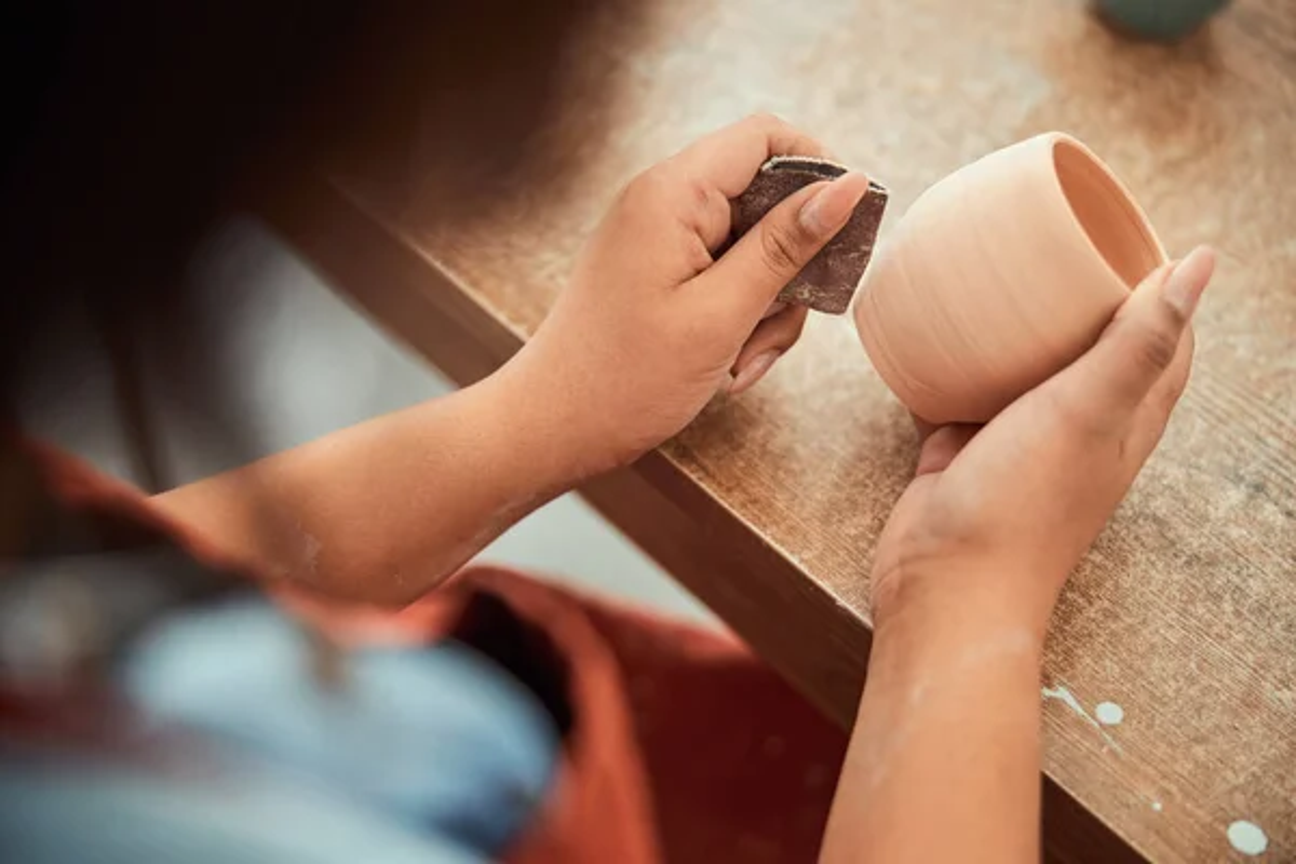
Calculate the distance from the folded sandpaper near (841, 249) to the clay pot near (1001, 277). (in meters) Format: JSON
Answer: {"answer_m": 0.053}
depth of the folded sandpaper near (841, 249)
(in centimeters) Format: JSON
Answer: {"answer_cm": 52.4}
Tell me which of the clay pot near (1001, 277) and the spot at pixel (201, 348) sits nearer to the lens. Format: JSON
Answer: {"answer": "spot at pixel (201, 348)"}
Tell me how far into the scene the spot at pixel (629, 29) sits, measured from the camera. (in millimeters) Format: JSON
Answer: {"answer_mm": 624}
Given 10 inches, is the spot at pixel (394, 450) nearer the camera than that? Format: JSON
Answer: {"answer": false}
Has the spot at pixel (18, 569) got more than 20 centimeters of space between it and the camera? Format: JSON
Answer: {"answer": true}
